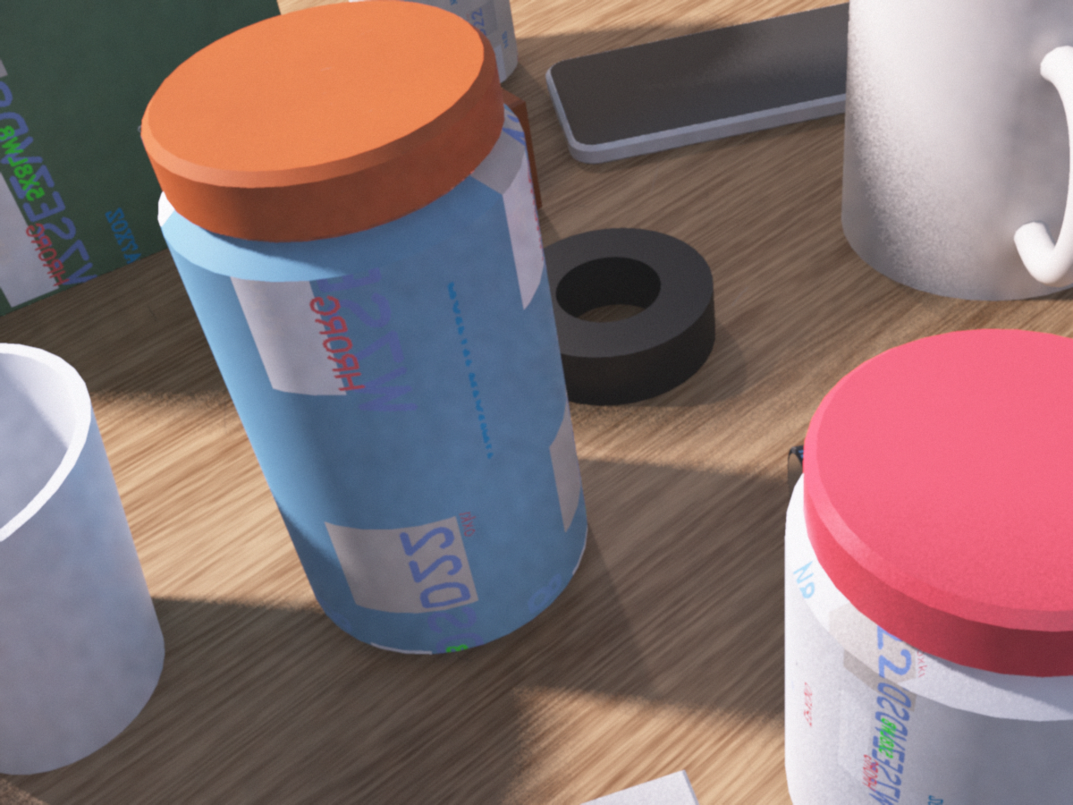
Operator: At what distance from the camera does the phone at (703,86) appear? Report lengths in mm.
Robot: 470 mm
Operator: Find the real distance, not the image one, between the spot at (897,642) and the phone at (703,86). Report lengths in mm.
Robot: 325 mm
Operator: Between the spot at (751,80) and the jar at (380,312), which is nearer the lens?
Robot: the jar at (380,312)
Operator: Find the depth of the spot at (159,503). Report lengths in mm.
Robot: 354 mm
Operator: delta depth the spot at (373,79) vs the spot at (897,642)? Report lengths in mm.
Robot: 41 mm
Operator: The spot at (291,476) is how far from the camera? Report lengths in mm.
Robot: 261 mm
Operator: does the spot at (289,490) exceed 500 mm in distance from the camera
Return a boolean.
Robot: false
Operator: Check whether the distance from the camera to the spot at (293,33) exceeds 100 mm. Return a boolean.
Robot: true
